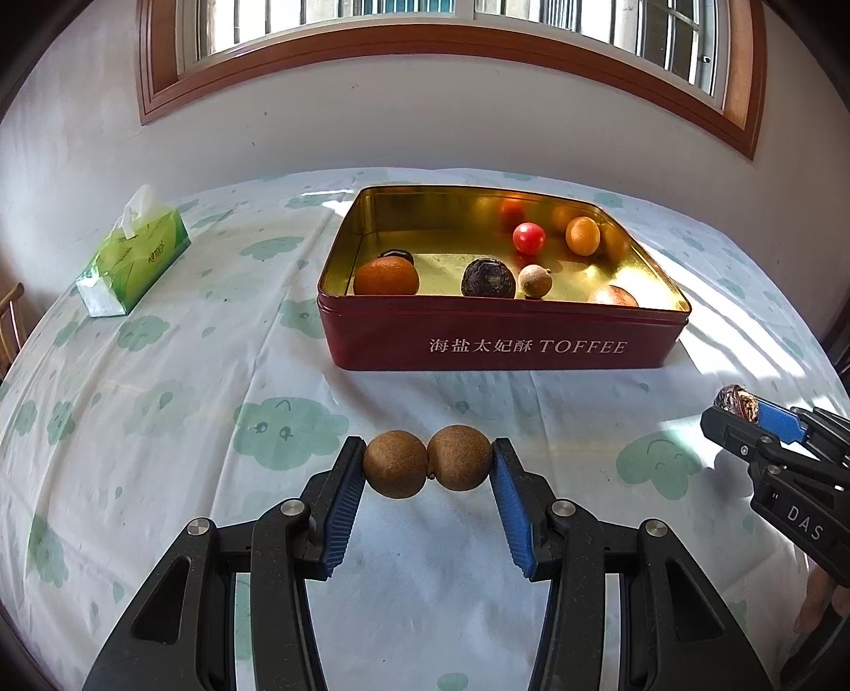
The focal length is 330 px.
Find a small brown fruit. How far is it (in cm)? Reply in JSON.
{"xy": [397, 456], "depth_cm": 10.4}
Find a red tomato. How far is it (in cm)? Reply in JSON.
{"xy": [529, 238], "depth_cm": 26.4}
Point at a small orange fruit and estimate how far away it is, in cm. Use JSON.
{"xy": [583, 231], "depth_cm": 27.0}
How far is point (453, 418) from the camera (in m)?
0.166
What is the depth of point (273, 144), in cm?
51.8
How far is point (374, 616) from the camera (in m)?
0.100
